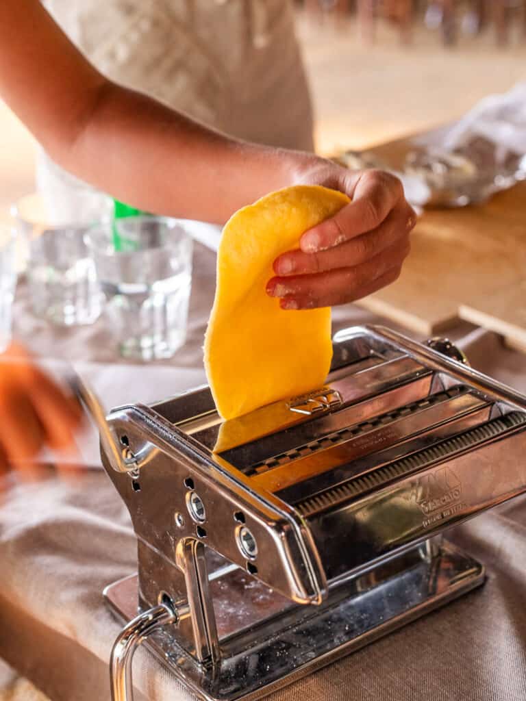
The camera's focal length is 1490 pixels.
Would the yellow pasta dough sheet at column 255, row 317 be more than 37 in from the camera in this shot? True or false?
false
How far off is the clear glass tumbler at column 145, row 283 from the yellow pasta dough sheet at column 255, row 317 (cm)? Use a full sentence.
The segment joining the yellow pasta dough sheet at column 255, row 317 and the clear glass tumbler at column 145, row 283 has a length of 28.6 cm.
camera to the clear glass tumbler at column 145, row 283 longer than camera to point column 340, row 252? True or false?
true
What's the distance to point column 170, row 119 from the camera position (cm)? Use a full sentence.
From the viewpoint of this photo, point column 170, row 119 is 95.1 cm away.
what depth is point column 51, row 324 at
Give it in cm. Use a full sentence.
The z-distance from the camera to point column 51, row 324 is 108.9 cm.
